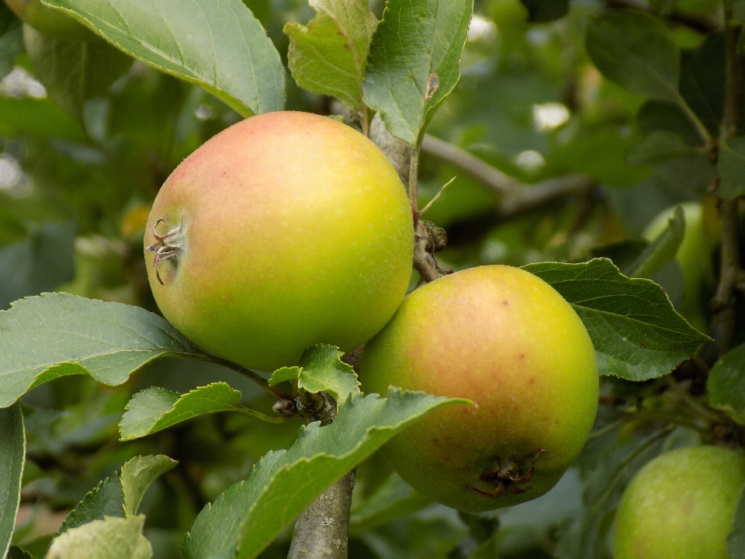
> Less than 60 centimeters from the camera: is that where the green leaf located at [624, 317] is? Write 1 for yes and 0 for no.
1
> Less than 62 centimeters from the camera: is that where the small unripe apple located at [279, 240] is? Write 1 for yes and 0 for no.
1
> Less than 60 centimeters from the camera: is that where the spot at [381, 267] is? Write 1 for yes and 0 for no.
1
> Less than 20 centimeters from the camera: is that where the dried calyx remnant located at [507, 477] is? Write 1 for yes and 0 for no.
0
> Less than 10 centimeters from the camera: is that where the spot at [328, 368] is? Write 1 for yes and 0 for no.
0
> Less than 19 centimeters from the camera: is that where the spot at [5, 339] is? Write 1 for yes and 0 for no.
0
